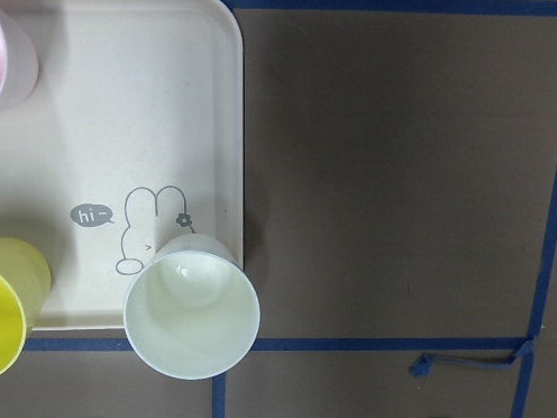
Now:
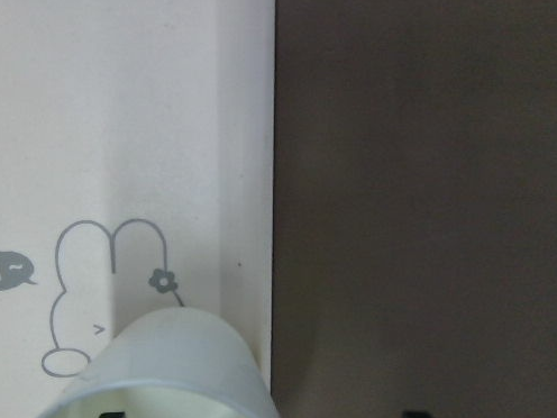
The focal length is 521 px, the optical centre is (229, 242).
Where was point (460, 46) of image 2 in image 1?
[341, 92]
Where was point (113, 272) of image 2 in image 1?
[156, 215]
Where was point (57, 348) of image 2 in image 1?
[125, 258]
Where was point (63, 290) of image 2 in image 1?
[128, 226]
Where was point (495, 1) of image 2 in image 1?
[358, 69]
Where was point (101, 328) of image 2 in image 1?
[149, 247]
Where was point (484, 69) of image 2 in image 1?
[354, 104]
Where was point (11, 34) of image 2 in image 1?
[103, 87]
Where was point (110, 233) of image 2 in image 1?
[155, 194]
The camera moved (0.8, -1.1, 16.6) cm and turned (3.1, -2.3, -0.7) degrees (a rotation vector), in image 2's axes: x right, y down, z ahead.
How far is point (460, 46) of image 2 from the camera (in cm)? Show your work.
Same point in image 1: (341, 92)
Lens distortion: small
Without the rotation = (341, 92) rotated by (-3.1, 2.3, 0.7) degrees = (363, 122)
Shift in x = 363 − 460 = -97 px
Pixels from centre = 363 − 229 = 134 px
Depth = (focal length × move right − pixels from centre × move ahead) / shift = (521 × 0.8 − 134 × 16.6) / (-97) = (416.8 − 2224.4) / (-97) = -1807.6 / (-97) = 18.6 cm
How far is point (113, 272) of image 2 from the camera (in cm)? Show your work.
Same point in image 1: (156, 215)
Lens distortion: small
Without the rotation = (156, 215) rotated by (-3.1, 2.3, 0.7) degrees = (177, 243)
Shift in x = 177 − 113 = 64 px
Pixels from centre = 177 − 229 = -52 px
Depth = (focal length × move right − pixels from centre × move ahead) / shift = (521 × 0.8 − (-52) × 16.6) / 64 = (416.8 − (-863.2)) / 64 = 1280 / 64 = 20.0 cm
